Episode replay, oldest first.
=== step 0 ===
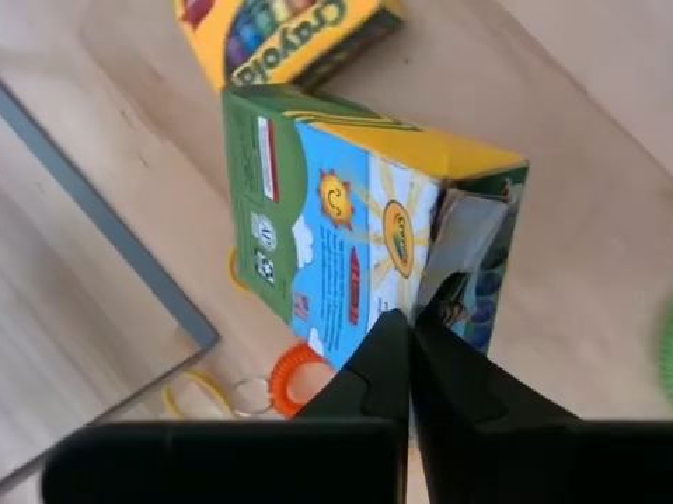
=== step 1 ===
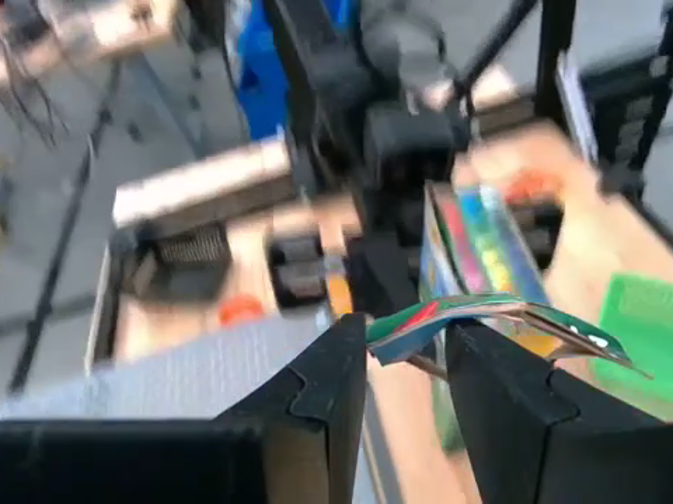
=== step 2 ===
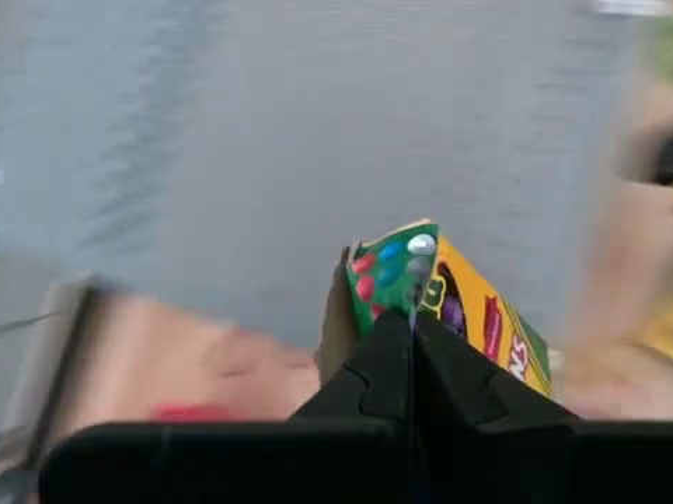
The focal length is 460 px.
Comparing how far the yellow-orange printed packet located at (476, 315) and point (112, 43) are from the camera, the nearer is the yellow-orange printed packet located at (476, 315).
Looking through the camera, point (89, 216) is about 42.9cm away.
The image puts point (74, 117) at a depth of 44.2cm.
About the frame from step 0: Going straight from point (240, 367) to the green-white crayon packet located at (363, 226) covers 16.6cm.
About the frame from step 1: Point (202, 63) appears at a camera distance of 305.2cm.
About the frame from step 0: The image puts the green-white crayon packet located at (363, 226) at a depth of 10.5cm.
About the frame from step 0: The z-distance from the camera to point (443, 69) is 16.9cm.
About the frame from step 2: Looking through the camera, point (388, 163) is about 37.9cm away.
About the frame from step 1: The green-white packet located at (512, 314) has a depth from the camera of 10.8cm.
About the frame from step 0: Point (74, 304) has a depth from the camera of 28.9cm.
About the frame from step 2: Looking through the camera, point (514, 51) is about 36.7cm away.
